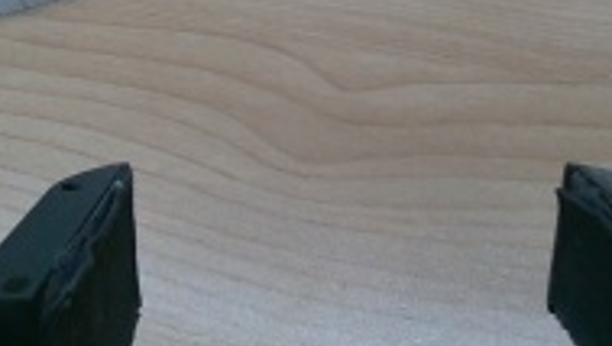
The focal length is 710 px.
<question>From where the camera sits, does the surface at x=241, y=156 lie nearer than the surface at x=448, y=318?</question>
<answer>no</answer>
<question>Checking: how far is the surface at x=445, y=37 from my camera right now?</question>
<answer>Maybe 0.196 m.</answer>
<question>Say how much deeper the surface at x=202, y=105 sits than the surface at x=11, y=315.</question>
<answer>The surface at x=202, y=105 sits 0.133 m further back.</answer>
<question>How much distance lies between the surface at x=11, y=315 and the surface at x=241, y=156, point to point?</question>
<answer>About 0.123 m, straight-line.</answer>
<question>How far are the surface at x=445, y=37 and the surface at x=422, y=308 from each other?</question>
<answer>Estimated: 0.081 m.</answer>
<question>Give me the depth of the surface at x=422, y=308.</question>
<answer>About 0.151 m from the camera.</answer>
